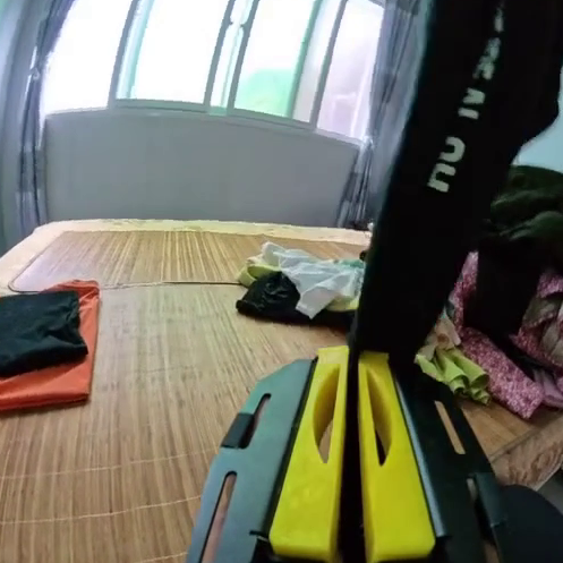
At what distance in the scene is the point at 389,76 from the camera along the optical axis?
2444 mm

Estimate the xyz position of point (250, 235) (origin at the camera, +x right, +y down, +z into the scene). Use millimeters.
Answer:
(-151, -227, 1579)

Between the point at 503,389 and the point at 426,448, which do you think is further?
the point at 503,389

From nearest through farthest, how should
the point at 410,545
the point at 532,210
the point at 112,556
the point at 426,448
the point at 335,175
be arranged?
the point at 410,545 < the point at 426,448 < the point at 112,556 < the point at 532,210 < the point at 335,175

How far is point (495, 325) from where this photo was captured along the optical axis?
66.3 centimetres

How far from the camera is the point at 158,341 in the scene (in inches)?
24.42

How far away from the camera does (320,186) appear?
2704mm

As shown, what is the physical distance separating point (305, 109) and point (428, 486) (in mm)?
2864

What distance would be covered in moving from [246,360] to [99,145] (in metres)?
2.174

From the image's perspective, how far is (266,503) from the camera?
2.39 inches

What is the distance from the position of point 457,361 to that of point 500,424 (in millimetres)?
164

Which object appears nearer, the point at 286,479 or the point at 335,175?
the point at 286,479

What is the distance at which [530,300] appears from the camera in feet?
2.030

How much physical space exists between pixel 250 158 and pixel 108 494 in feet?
8.001

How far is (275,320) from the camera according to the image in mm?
766

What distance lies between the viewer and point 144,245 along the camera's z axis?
1230 mm

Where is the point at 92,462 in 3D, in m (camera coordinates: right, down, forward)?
(-0.256, 0.210, 0.332)

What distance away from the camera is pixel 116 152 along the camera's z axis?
206.8 cm

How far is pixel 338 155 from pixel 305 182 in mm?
382

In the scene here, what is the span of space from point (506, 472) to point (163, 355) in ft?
2.220

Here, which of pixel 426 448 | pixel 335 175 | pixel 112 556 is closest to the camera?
pixel 426 448

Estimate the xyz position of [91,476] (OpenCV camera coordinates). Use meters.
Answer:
(-0.249, 0.217, 0.312)

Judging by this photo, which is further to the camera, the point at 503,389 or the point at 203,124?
the point at 203,124
